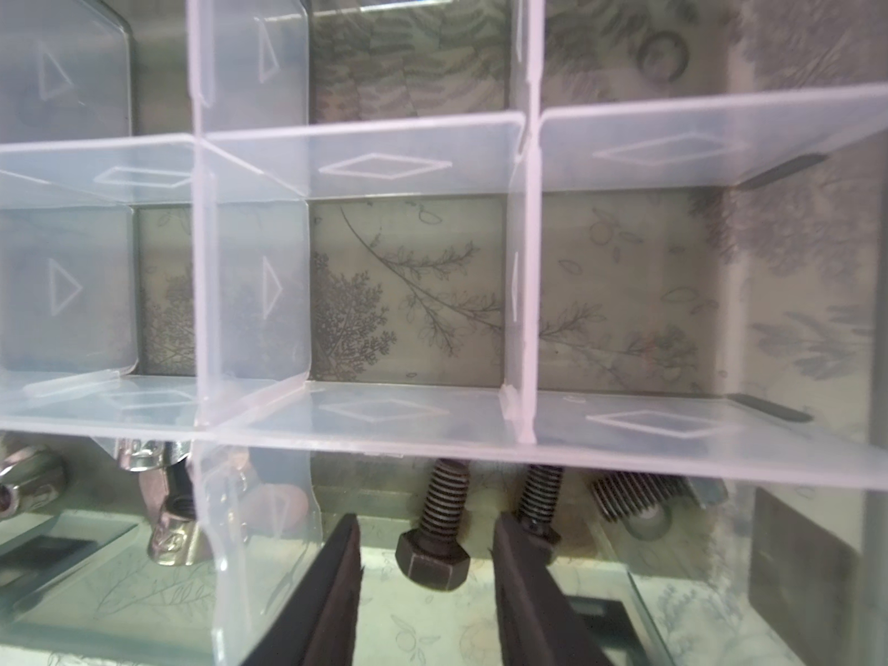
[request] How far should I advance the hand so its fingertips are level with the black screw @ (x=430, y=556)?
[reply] 0.5 inches along the approach axis.
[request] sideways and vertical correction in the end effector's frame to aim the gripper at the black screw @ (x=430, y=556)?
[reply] It's 0.1 inches to the right and 1.0 inches down in the gripper's frame.
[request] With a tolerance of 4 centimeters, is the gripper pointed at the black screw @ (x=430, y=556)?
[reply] yes
